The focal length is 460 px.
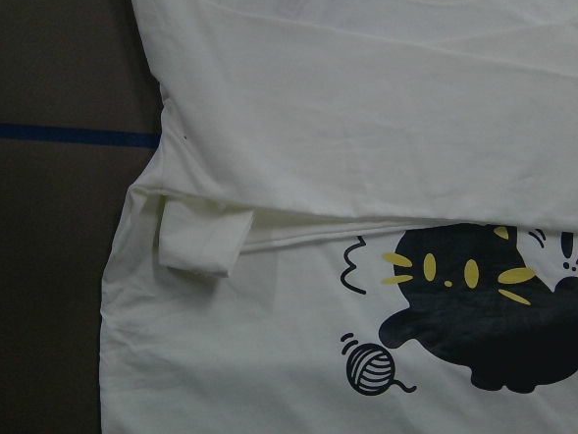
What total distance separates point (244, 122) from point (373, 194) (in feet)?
0.334

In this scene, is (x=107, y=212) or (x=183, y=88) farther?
(x=183, y=88)

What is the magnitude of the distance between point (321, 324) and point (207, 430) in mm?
92

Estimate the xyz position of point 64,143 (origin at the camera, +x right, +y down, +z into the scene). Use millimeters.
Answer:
(-144, -47, 289)

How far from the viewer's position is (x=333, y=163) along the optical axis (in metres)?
0.318

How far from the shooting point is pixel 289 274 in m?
0.295

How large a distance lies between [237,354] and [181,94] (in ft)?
0.575

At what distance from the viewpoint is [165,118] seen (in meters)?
0.304

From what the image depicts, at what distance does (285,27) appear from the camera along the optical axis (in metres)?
0.337

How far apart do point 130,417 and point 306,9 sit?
0.303m

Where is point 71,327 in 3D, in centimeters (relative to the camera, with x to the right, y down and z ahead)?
(-12.8, 6.5, 26.6)

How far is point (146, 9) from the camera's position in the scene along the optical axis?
31.9cm

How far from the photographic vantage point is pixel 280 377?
27.8 centimetres

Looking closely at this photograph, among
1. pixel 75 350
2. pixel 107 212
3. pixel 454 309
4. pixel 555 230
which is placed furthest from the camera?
pixel 555 230

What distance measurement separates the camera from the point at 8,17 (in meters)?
0.302

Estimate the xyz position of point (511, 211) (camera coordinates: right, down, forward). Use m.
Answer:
(0.161, -0.004, 0.332)

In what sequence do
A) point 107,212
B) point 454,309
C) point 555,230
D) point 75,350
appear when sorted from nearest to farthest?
point 75,350 < point 107,212 < point 454,309 < point 555,230

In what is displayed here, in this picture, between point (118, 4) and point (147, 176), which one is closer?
point (147, 176)

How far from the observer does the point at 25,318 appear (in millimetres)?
263

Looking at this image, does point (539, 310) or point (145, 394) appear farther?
point (539, 310)

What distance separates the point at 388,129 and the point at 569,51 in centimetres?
18.4

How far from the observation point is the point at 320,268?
299 mm

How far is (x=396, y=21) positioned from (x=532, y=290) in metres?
0.224
